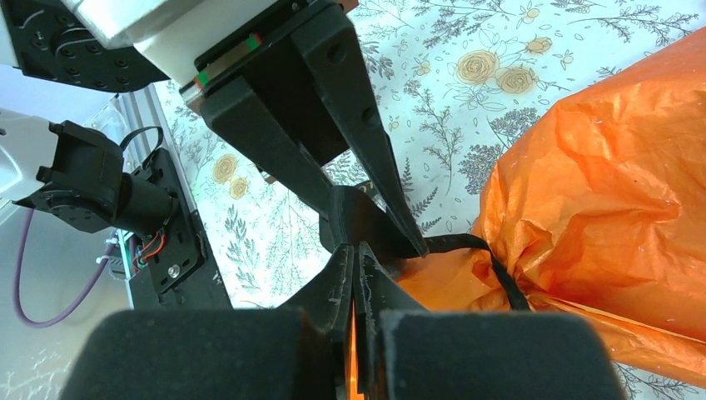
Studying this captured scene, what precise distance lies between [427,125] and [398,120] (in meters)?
0.031

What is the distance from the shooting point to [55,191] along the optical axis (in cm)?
31.7

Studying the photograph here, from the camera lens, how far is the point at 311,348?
0.042 meters

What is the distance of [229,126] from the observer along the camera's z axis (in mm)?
133

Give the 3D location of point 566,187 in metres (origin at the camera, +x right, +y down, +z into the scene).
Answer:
(0.118, -0.010, 0.202)

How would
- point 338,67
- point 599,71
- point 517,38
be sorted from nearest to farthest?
1. point 338,67
2. point 599,71
3. point 517,38

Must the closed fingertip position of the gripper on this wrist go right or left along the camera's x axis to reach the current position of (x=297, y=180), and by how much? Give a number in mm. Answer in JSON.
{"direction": "left", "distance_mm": 25}

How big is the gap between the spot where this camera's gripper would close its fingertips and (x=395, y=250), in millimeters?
36

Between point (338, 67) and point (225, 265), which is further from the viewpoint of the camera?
point (225, 265)

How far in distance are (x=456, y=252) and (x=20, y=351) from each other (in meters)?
0.602

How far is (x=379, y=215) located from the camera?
0.546ft

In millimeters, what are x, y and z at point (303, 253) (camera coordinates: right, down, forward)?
(-52, 48, 351)

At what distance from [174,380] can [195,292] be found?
0.404 meters

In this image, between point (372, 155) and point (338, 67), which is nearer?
point (338, 67)

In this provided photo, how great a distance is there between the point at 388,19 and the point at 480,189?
235 millimetres

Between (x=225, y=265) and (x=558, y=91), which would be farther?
(x=225, y=265)

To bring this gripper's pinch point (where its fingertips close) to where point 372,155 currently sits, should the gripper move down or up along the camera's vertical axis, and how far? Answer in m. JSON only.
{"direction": "up", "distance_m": 0.040}

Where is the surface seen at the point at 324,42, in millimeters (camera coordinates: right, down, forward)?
(-11, -57, 127)

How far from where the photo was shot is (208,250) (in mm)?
405

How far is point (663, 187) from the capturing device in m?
0.193

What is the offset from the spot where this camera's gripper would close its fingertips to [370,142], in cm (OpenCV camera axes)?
(0.7, -4.6, 1.1)

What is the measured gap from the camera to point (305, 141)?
0.583ft

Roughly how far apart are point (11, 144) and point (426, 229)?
1.138 ft

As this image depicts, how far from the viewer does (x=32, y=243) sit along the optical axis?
0.560 meters

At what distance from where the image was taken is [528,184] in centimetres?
21.0

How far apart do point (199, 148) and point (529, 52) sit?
39.6 cm

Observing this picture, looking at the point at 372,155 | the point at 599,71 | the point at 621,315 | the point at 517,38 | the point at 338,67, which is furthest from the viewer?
the point at 517,38
